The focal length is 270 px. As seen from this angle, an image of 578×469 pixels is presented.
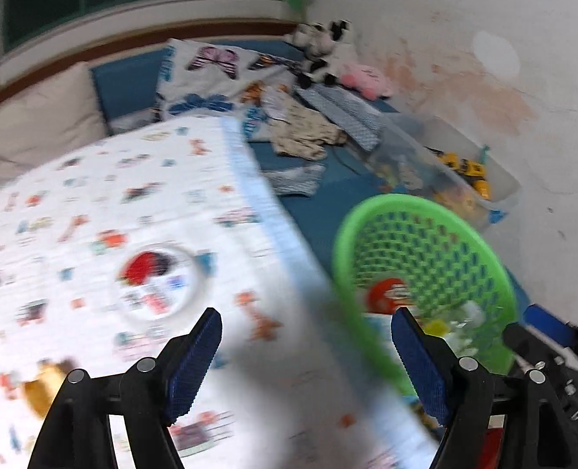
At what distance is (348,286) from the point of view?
0.23 metres

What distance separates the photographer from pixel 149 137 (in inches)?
15.86

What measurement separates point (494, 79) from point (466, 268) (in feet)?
2.31

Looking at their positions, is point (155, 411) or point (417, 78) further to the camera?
point (417, 78)

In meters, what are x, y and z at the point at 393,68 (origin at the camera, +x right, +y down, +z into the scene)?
(0.429, -0.707, 0.909)

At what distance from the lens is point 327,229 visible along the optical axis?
0.71m

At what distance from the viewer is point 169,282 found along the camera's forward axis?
21.5cm

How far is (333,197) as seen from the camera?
80.5 cm

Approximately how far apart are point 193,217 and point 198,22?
1490 mm

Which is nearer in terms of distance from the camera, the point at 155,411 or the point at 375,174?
the point at 155,411

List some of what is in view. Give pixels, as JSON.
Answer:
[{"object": "small orange-brown scrap", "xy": [42, 384]}]

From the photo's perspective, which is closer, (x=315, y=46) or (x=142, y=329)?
(x=142, y=329)

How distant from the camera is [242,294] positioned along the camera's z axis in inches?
9.32

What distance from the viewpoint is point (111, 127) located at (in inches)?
34.94

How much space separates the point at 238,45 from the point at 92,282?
1.18 m

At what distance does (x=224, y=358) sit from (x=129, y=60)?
1199 millimetres

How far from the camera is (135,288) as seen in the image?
20.6 centimetres

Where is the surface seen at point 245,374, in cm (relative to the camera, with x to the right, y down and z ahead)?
(-3.6, 10.9, 18.9)
